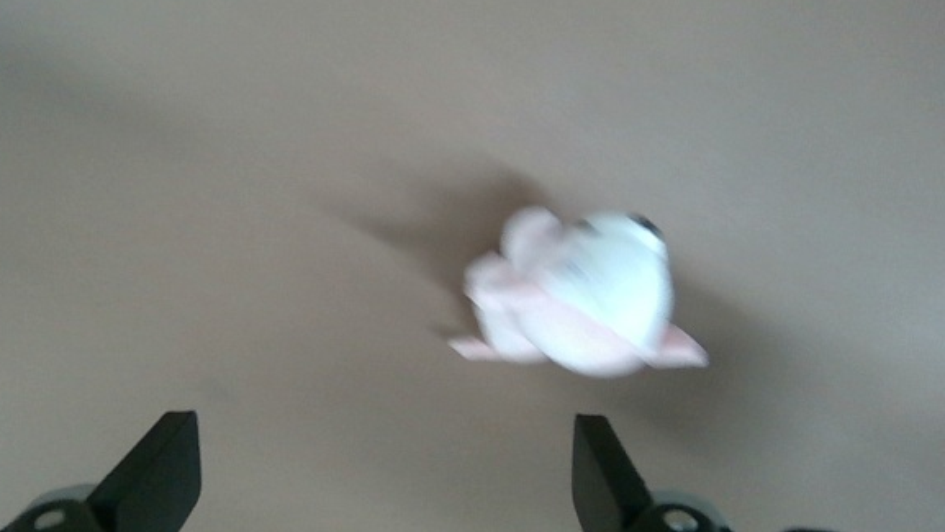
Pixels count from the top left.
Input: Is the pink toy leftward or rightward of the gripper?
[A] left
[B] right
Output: [B] right
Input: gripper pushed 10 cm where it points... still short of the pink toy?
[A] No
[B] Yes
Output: [B] Yes
